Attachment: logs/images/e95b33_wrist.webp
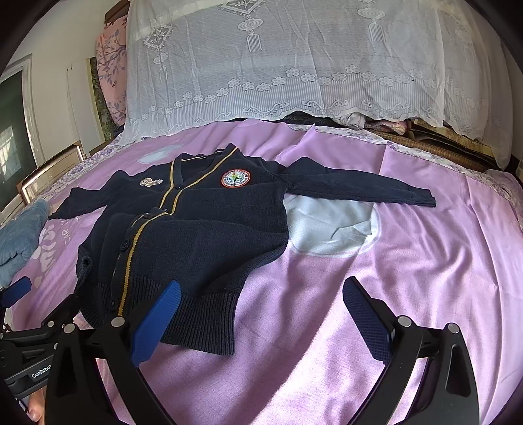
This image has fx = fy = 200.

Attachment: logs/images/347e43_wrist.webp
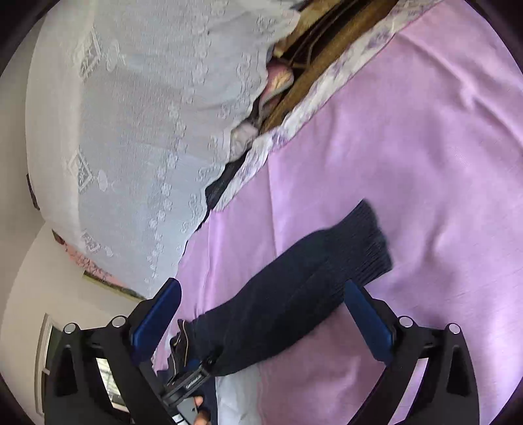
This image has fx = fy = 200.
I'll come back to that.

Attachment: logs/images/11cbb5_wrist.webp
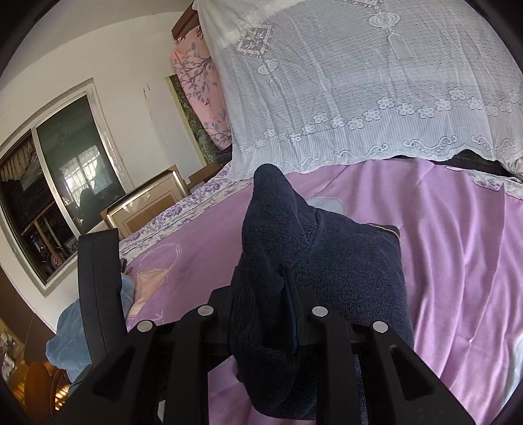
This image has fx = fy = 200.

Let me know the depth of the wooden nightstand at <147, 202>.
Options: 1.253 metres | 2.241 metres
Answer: 1.253 metres
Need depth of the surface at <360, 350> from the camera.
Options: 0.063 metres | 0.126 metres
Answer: 0.063 metres
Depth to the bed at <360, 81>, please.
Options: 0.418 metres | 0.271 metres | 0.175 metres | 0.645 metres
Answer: 0.418 metres
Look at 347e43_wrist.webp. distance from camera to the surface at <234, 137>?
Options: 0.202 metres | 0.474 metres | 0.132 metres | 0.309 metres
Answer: 0.474 metres
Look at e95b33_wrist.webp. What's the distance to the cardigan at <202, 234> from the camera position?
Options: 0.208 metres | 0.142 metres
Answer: 0.208 metres
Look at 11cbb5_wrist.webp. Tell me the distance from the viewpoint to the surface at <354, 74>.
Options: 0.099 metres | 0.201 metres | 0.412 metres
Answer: 0.412 metres
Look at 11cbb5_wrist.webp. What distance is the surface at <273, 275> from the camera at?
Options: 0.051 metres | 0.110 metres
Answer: 0.110 metres
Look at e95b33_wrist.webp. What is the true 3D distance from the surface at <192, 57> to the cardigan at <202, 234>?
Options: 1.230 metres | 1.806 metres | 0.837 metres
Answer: 0.837 metres
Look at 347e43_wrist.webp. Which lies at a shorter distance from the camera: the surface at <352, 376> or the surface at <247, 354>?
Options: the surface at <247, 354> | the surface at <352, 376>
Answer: the surface at <352, 376>
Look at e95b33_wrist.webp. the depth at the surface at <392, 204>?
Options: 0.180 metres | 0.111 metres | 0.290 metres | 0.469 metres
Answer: 0.290 metres
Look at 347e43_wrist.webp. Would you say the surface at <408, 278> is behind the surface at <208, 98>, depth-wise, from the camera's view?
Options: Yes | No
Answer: No
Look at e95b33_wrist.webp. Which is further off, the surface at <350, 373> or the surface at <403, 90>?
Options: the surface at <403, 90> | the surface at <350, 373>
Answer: the surface at <403, 90>
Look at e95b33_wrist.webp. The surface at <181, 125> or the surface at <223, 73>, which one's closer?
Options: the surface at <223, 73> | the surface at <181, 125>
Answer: the surface at <223, 73>
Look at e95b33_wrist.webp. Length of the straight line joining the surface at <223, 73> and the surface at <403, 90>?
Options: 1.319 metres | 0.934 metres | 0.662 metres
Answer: 0.662 metres
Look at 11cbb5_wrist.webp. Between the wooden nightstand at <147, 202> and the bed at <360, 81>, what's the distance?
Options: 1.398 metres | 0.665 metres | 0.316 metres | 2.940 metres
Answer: 1.398 metres
